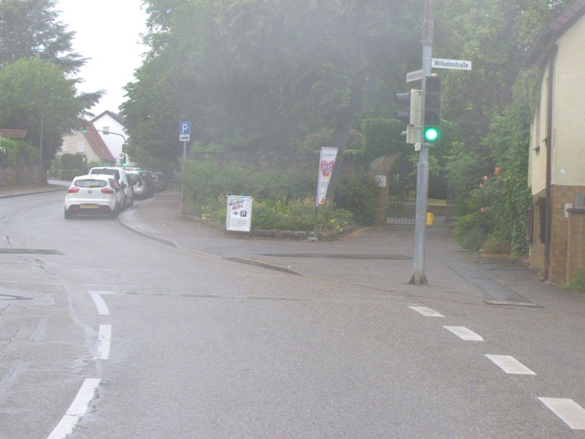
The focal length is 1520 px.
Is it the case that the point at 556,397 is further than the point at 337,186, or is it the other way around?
the point at 337,186

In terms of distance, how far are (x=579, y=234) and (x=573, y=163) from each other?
1.24 m

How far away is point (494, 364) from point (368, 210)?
32.9 meters

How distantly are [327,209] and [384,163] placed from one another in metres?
8.32

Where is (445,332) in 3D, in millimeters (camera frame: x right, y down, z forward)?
(1694, 1246, 16862)

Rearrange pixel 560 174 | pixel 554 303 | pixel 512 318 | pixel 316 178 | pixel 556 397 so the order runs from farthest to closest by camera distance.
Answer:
pixel 316 178, pixel 560 174, pixel 554 303, pixel 512 318, pixel 556 397

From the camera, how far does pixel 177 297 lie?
19.8 metres

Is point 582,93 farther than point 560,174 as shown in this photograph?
No

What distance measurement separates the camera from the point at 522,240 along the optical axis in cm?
3355

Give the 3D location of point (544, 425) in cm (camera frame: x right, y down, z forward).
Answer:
(169, 137, 1021)

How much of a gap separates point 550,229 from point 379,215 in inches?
654

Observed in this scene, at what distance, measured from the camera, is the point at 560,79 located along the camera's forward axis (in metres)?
29.0

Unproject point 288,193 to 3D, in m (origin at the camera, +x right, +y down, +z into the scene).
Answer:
(-0.13, -0.80, 45.94)

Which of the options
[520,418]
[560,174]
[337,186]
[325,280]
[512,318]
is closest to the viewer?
[520,418]

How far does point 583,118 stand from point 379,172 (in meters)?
21.7

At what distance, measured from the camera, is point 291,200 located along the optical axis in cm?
4302

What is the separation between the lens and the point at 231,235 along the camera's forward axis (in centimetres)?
3859

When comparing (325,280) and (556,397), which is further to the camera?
(325,280)

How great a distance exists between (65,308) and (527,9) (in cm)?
4496

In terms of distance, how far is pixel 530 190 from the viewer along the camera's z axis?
31.8m

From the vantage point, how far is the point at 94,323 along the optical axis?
16.3 metres

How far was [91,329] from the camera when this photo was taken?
50.1ft

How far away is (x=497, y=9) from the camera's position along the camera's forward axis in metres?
59.4
